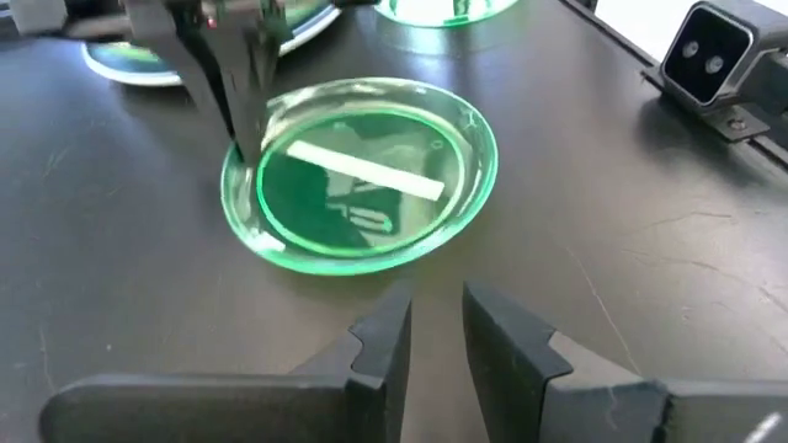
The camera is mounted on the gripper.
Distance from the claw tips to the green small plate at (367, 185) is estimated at 132 millimetres.
